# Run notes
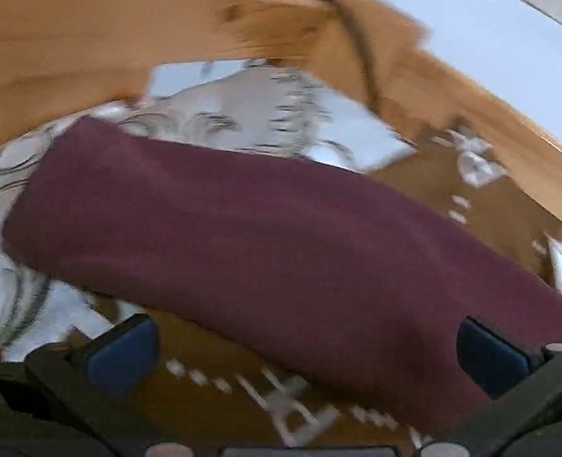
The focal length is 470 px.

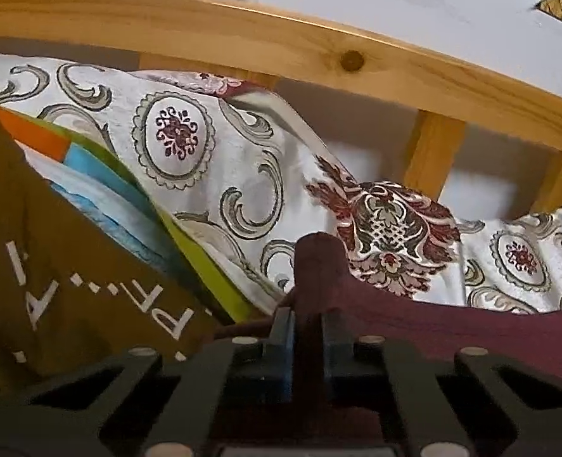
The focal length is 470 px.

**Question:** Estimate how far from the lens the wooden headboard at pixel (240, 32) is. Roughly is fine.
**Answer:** Maybe 36 centimetres.

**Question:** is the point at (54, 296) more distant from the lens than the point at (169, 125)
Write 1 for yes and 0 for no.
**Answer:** 0

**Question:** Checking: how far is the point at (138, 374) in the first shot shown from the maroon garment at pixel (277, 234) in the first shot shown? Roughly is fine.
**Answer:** I'd say 8 centimetres.

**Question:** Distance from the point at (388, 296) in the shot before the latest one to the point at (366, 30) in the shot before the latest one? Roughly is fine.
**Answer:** Approximately 28 centimetres.

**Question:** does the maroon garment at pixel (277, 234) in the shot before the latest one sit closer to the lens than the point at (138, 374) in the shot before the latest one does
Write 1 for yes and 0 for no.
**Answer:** 0

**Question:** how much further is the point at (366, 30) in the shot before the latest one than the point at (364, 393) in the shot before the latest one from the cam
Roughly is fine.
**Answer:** Roughly 21 centimetres farther from the camera.

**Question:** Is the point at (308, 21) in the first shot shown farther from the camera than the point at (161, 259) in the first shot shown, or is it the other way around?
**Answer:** The point at (308, 21) in the first shot shown sits farther back.

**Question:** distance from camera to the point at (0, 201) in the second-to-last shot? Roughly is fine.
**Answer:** The camera is 17 centimetres from the point at (0, 201) in the second-to-last shot.

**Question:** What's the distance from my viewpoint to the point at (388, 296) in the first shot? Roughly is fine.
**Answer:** The depth is 18 centimetres.

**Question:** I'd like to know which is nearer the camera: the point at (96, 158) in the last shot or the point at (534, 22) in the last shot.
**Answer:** It's the point at (96, 158) in the last shot.

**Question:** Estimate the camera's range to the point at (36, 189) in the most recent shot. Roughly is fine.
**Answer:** It's about 17 centimetres away.

